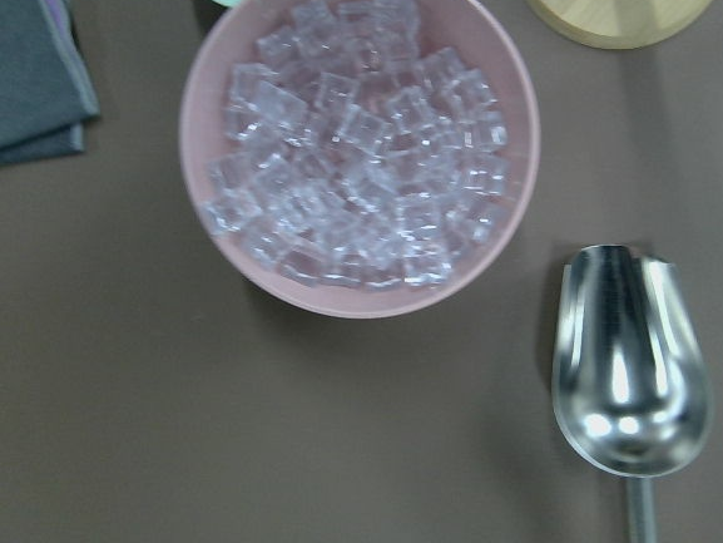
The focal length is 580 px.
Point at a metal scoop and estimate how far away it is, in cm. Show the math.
Location: (630, 386)
Edge pixels: (553, 394), (711, 394)
Size in pixels = 711 - 553 = 158 px
True size ≈ 10.1 cm
Distance = focal length × true size / size in pixels = 580 × 10.1 / 158 = 37.1 cm
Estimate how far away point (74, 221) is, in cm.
43.0
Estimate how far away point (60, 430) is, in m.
0.43
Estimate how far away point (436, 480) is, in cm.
41.9
